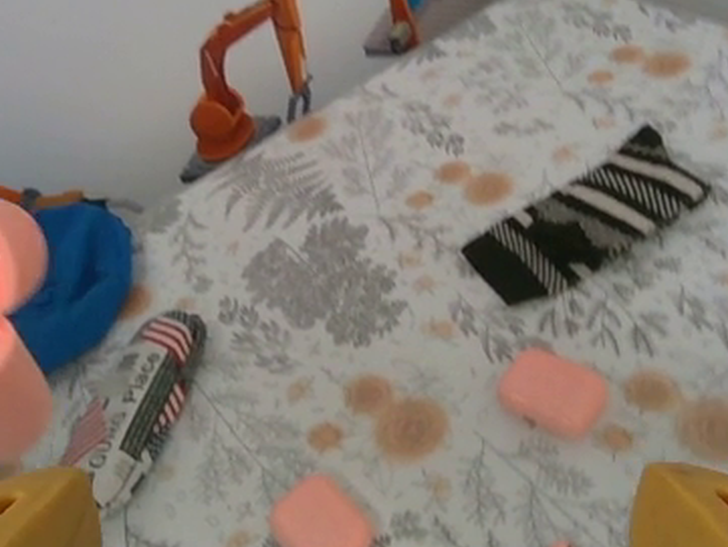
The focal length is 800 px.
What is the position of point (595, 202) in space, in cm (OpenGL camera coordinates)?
(16.6, 5.1, -56.6)

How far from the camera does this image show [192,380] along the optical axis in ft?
1.889

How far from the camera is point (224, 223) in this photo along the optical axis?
2.293ft

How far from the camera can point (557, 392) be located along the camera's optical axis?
1.512 ft

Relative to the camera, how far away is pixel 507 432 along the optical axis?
475 mm

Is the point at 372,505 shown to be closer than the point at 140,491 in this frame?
Yes

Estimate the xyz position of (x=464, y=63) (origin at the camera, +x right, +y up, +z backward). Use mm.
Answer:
(99, 206, -769)

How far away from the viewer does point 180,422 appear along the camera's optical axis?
552 millimetres

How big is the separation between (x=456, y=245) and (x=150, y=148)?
1.194 feet

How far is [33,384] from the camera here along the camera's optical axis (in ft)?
0.510

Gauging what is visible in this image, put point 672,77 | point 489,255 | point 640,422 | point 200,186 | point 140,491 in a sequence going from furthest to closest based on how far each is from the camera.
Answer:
point 200,186, point 672,77, point 489,255, point 140,491, point 640,422

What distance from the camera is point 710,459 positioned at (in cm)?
42.9

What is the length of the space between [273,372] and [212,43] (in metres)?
0.376

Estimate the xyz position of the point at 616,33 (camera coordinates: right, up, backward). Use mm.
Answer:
(237, 225, -731)

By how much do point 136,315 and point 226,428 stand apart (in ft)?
0.520

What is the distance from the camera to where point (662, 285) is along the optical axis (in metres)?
0.516

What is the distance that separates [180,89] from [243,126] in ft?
0.276

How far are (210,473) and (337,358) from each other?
11.2cm

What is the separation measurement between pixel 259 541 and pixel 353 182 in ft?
1.055

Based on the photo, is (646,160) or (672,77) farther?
(672,77)

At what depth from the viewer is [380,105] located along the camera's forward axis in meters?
0.759

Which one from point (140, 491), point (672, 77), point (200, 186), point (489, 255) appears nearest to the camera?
point (140, 491)

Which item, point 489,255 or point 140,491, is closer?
point 140,491
